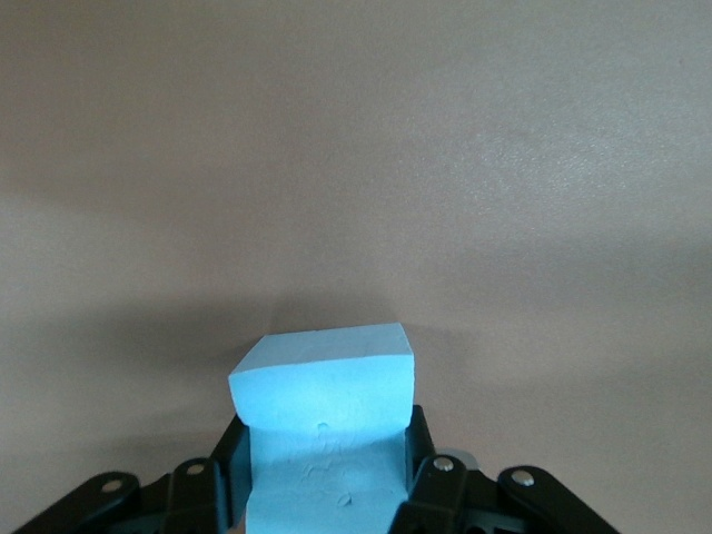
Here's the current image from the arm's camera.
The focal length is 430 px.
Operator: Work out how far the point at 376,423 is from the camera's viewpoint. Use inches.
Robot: About 5.3 inches
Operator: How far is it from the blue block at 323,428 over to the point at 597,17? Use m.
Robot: About 0.201 metres
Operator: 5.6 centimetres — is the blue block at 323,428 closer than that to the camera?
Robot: No
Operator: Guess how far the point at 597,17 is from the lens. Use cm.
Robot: About 18.3 centimetres
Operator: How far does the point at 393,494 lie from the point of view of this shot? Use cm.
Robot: About 13.6 centimetres
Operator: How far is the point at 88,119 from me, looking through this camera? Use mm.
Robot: About 194 millimetres
